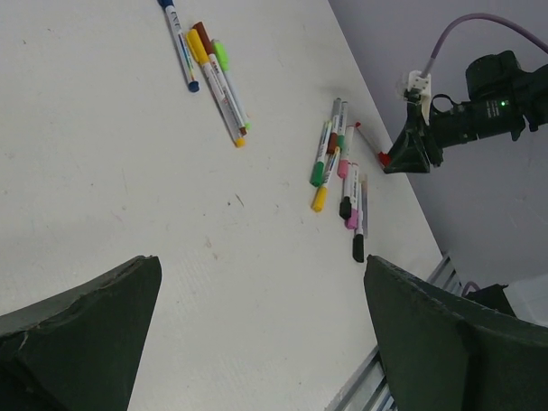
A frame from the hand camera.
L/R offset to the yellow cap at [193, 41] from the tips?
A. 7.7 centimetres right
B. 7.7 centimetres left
B. 7.7 centimetres left
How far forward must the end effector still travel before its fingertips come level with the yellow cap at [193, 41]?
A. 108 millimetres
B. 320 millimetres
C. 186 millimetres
B. 320 millimetres
